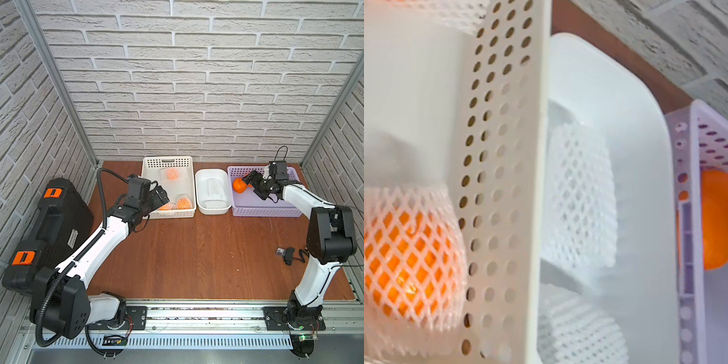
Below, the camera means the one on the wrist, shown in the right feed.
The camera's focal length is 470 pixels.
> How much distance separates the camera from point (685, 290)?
439 mm
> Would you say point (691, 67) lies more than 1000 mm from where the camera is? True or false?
false
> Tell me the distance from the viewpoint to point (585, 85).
447 mm
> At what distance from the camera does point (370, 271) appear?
252 mm
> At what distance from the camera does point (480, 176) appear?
333 mm
